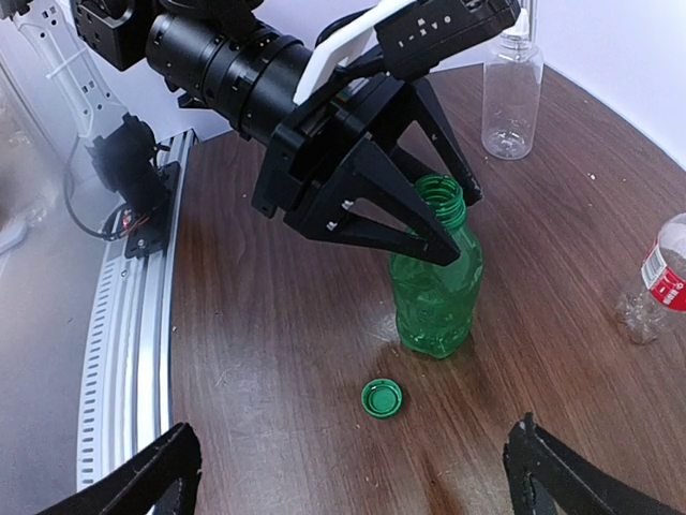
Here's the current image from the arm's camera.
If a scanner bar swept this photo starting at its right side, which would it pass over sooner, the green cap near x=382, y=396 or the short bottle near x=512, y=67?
the short bottle

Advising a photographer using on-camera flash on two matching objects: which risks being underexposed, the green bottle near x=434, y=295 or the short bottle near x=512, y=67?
the short bottle

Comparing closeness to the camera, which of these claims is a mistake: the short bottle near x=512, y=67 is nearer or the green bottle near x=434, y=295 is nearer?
the short bottle is nearer

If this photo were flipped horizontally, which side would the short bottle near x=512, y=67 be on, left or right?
left

